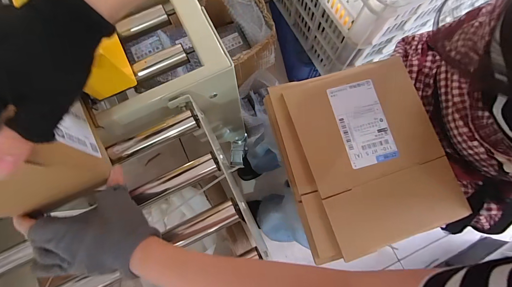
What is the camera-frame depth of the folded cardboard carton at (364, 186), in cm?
37.7
